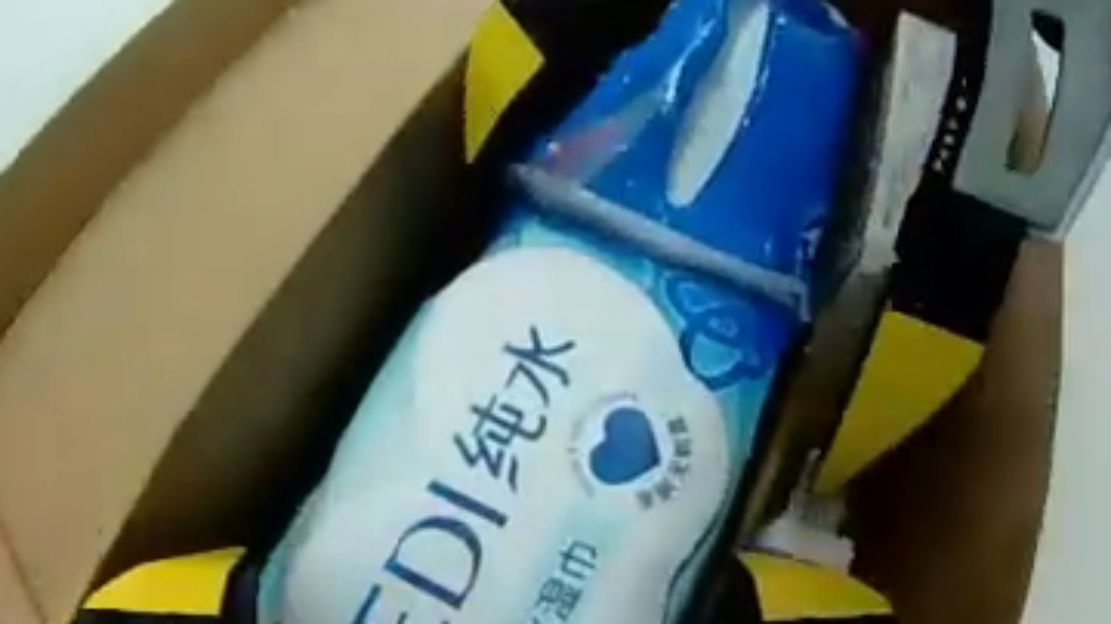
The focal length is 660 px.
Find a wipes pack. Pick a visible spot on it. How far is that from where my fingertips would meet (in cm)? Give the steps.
Where the fingertips would meet: pixel (462, 542), depth ~ 12.4 cm
Wipes pack: pixel (479, 588), depth ~ 11.7 cm
Forward = object depth - fingertip depth = 11.7 - 12.4 = -0.7 cm
Right of the fingertips ~ 0.3 cm
Down from the fingertips ~ 0.7 cm
Total distance = sqrt(forward**2 + right**2 + down**2) = sqrt((-0.7)**2 + 0.3**2 + 0.7**2) = 1.0 cm
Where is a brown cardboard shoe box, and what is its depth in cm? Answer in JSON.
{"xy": [171, 298], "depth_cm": 14.5}
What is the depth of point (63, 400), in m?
0.142
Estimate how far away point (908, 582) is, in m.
0.124
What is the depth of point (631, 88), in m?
0.179
